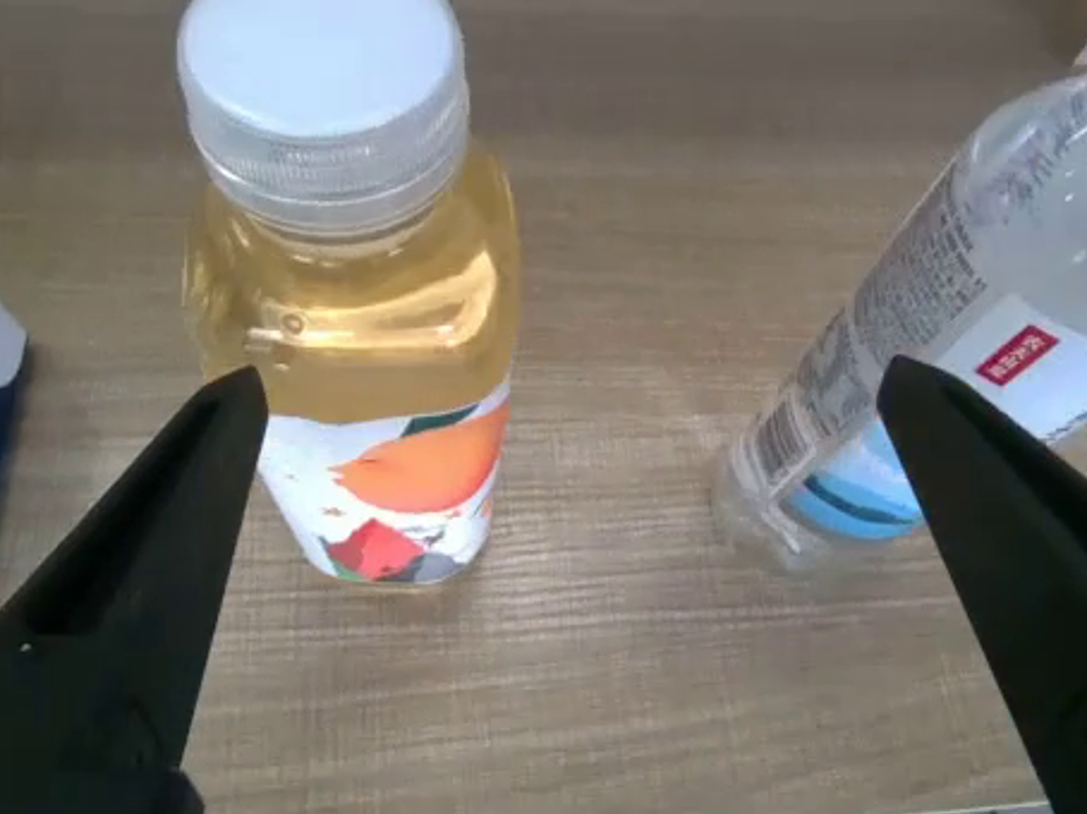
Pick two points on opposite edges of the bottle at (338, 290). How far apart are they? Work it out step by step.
Real size ≈ 5.6 cm
Edges: (185, 295), (517, 286)
Size in the image = √((517 − 185)² + (295 − 286)²) = 332 px
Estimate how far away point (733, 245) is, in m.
0.335
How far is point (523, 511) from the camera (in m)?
0.271
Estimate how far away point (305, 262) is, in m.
0.116
